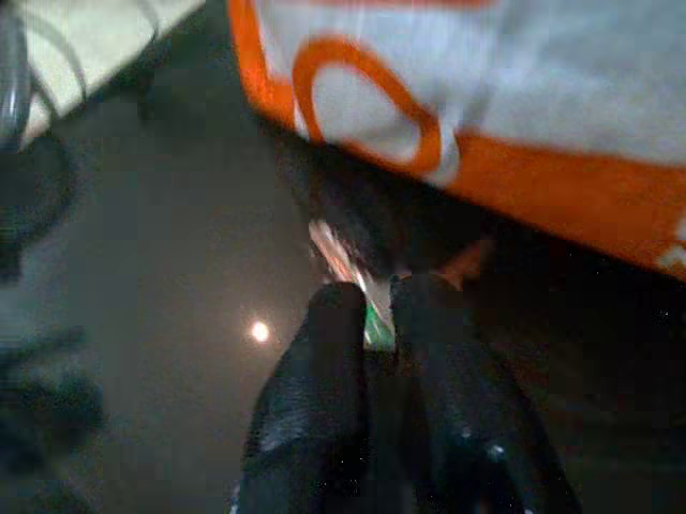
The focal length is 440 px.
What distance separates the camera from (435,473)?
59 mm

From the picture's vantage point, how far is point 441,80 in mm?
100

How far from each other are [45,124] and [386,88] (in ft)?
0.52

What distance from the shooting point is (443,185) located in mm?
132

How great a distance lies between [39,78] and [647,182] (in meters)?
0.23

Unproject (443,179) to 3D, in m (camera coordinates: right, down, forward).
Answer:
(0.029, -0.022, 0.129)

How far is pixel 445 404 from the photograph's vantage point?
0.06 metres

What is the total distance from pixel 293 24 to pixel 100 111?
0.12 m

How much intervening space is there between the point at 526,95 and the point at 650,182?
0.107 feet

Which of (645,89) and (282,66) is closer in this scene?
(645,89)

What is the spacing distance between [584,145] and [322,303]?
66 mm

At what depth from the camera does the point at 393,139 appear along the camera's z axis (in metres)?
0.13

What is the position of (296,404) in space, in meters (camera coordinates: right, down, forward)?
(-0.007, 0.022, 0.062)

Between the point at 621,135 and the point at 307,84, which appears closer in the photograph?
the point at 621,135

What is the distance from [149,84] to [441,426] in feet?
0.63

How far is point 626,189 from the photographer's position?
9.7 cm

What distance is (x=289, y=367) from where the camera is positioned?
0.221 feet

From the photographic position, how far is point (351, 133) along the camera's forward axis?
13.7 cm

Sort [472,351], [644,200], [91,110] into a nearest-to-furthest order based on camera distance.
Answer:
[472,351] < [644,200] < [91,110]

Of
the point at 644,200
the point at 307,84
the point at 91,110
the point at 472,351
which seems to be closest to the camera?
the point at 472,351

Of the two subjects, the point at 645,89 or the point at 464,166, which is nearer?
the point at 645,89

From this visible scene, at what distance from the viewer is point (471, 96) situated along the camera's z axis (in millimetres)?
99

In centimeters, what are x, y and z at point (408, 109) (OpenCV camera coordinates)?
(1.7, -3.8, 11.4)
